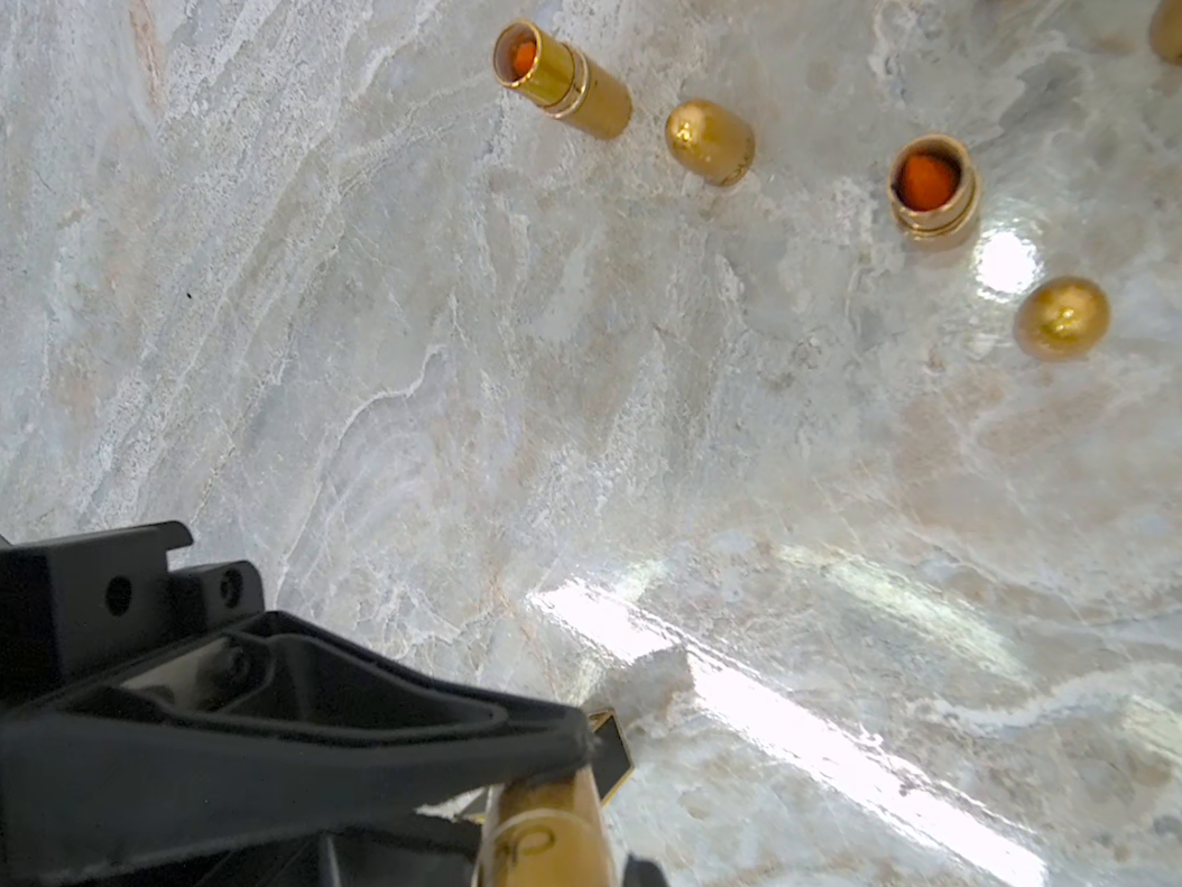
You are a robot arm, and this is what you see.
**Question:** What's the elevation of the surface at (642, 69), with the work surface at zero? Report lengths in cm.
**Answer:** 0.0 centimeters

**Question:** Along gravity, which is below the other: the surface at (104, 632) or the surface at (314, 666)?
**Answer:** The surface at (314, 666)

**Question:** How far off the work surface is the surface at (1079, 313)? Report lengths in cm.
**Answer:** 3.7 centimeters

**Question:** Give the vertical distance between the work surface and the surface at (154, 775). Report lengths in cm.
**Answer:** 18.8 centimeters

